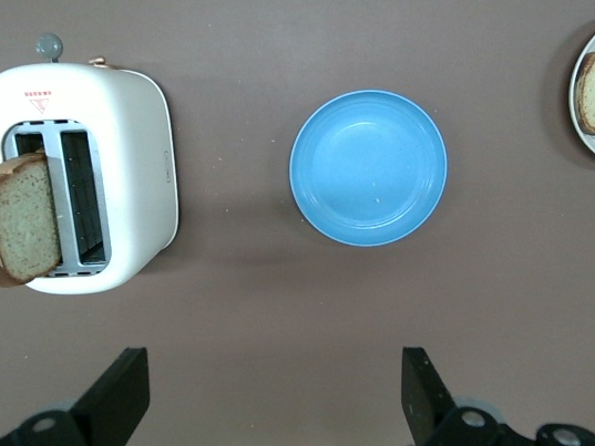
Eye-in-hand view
In the plane at right angles to the fingers, the tool must move to align with the blue plate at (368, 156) by 9.2 centimeters to the right and 7.6 centimeters up.
The separation between the fingertips and the bread slice at (10, 217) measures 30.1 centimeters.
Compared with the fingertips, the toaster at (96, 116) sits off to the side by 17.8 centimeters to the left.
In the wrist camera frame, the gripper points at the toaster by going up.
To be level with the blue plate, the gripper must still advance 39.8 centimeters.
